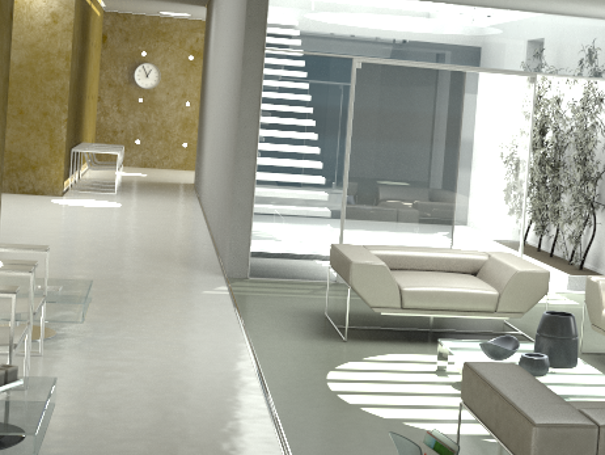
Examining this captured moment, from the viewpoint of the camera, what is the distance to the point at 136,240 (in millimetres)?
13095

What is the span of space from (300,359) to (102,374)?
4.29 ft

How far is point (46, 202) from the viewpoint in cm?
1663

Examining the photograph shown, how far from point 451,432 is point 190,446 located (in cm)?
137

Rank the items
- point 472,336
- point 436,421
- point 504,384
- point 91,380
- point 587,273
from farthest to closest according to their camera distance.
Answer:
point 587,273
point 472,336
point 91,380
point 436,421
point 504,384

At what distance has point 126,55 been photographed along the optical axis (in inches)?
996

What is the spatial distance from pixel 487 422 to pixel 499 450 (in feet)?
3.92

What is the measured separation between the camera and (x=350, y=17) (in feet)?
35.1

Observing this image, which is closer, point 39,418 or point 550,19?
point 39,418

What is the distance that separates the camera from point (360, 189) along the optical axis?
10855 mm

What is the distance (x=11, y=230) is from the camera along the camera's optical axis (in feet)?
43.6

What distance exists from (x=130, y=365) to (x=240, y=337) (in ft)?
3.81

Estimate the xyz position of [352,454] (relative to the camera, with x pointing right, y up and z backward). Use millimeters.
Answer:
(244, -1073, -5592)

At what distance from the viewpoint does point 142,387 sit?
6655mm

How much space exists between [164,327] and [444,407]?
8.36 feet

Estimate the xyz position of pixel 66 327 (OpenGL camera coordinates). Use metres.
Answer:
(-1.59, -0.67, -8.19)

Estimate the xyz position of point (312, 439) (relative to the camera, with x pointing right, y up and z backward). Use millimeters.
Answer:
(54, -1038, -5799)

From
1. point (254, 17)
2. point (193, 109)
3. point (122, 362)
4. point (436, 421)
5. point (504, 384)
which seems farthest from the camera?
point (193, 109)

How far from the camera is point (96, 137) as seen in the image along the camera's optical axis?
2543 cm

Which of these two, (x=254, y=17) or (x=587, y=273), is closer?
(x=254, y=17)

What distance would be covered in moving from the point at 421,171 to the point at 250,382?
14.7 ft

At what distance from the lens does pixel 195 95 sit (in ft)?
83.9

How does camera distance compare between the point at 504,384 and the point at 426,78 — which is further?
the point at 426,78
